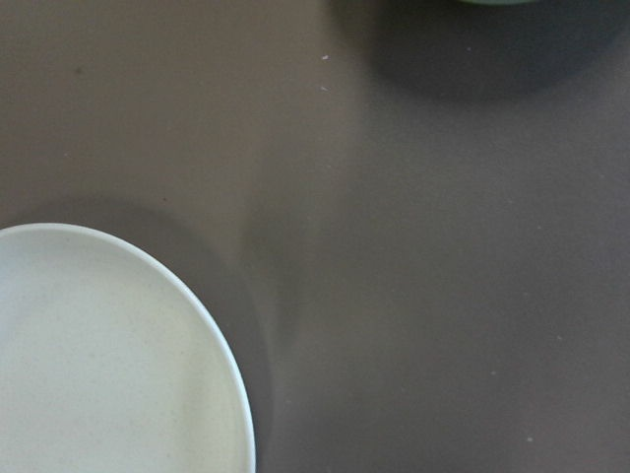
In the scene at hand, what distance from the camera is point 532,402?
19.3cm

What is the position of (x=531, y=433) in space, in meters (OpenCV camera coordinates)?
(0.091, 0.084, 0.193)

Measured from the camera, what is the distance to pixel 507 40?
197 millimetres

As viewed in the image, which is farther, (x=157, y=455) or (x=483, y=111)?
(x=157, y=455)

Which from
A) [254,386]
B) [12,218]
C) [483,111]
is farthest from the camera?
[12,218]

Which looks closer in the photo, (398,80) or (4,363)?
(398,80)

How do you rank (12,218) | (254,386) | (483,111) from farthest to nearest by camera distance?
(12,218)
(254,386)
(483,111)

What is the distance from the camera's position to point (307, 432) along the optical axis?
21.3 centimetres

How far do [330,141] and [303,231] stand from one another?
4.4cm

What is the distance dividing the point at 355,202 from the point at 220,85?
0.09 meters

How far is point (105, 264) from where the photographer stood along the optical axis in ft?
0.72

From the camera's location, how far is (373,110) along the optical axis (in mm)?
208

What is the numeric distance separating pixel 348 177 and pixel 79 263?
0.448 ft

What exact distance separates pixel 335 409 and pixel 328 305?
4.8 cm

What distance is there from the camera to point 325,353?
0.21 metres

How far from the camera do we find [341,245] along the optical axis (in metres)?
0.21

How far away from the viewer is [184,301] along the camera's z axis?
8.15 inches

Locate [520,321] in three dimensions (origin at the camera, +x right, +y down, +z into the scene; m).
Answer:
(0.087, 0.037, 0.195)

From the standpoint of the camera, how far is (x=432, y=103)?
203 mm

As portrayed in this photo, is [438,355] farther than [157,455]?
No

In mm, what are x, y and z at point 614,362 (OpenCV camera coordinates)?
(123, 52, 187)

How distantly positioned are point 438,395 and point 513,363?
35mm

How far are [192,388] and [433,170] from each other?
0.494ft
